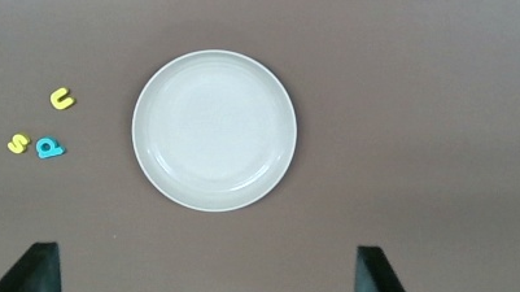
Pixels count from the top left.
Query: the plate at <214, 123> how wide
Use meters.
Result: 0.198
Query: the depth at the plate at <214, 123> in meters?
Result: 0.620
